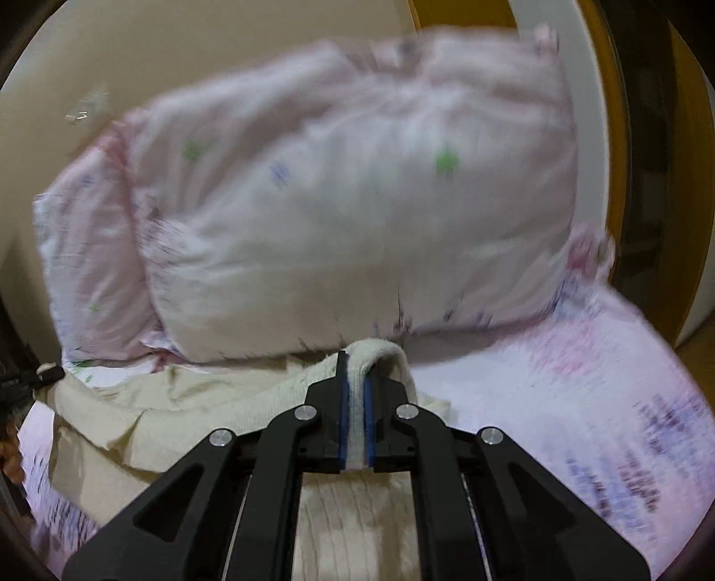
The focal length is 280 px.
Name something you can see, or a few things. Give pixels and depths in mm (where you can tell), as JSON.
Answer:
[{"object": "sweater", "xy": [188, 416]}, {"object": "sheet", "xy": [581, 402]}, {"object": "pillows", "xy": [358, 224], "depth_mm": 205}]

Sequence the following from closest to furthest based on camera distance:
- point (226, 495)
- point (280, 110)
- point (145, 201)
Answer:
point (226, 495) → point (280, 110) → point (145, 201)

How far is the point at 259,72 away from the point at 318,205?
16.5 centimetres

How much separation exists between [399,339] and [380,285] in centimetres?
7.6

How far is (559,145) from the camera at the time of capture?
0.593 ft

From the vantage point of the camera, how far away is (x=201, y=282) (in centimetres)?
25.0

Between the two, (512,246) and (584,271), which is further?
(584,271)

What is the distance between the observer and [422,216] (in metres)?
0.20

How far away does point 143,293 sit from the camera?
1.068 feet

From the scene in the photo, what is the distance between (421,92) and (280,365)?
1.043 ft

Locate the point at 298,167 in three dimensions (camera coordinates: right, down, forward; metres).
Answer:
(-0.048, -0.102, 0.207)

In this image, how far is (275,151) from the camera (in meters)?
0.21

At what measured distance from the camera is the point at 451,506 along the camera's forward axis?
0.04 meters

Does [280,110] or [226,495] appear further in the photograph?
[280,110]

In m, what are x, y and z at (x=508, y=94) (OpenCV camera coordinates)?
(0.137, -0.178, 0.171)

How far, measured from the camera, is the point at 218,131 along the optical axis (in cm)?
19.8

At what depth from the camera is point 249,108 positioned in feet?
0.63

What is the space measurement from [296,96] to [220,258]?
165mm
